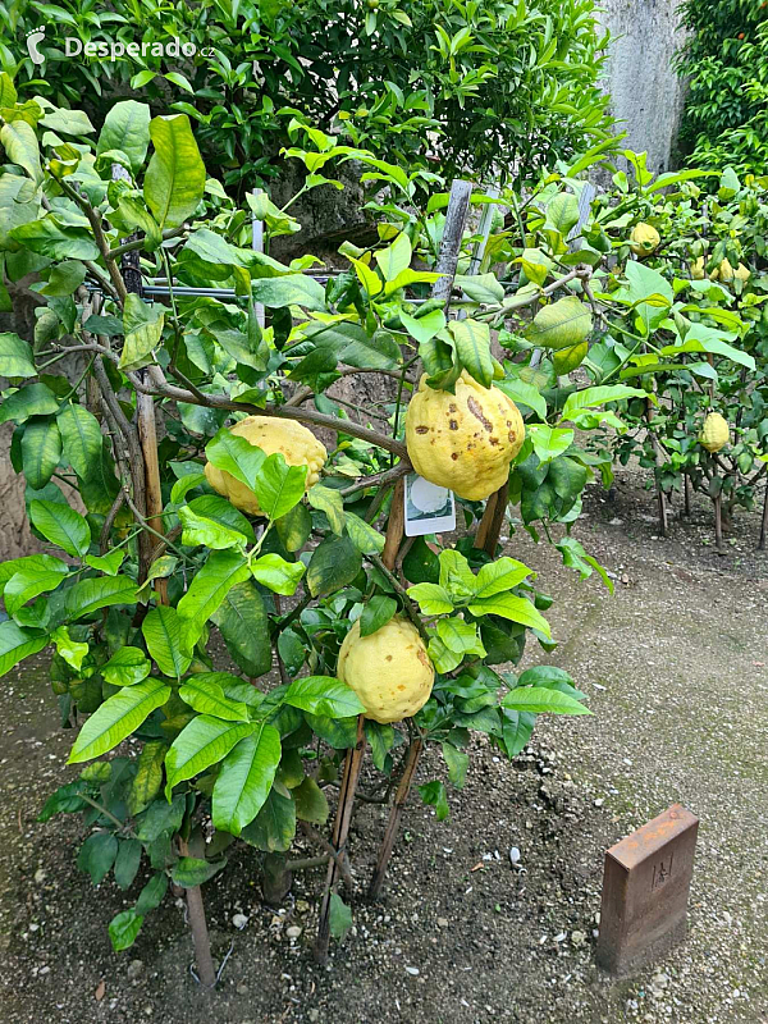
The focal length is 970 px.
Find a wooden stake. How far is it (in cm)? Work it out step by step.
Pixel: (341, 837)
Edge pixels: (318, 963), (361, 714)
Apparent size = √((361 - 318)² + (963 - 714)²) = 253 px
Real size ≈ 39.0 cm
Distance from the camera = focal length · real size / apparent size = 970 · 39.0 / 253 = 149.5 cm
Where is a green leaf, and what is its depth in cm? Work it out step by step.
Pixel: (173, 172)
Edge pixels: (173, 114), (173, 227)
Apparent size = 227 - 114 = 113 px
Real size ≈ 11.4 cm
Distance from the camera = focal length · real size / apparent size = 970 · 11.4 / 113 = 97.9 cm
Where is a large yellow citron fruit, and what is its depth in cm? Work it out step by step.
Pixel: (464, 437)
Edge pixels: (415, 394), (507, 475)
Apparent size = √((507 - 415)² + (475 - 394)²) = 123 px
Real size ≈ 13.7 cm
Distance from the camera = focal length · real size / apparent size = 970 · 13.7 / 123 = 108.0 cm
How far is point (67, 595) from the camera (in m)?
1.211
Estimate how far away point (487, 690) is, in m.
1.436
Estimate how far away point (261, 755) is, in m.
1.127
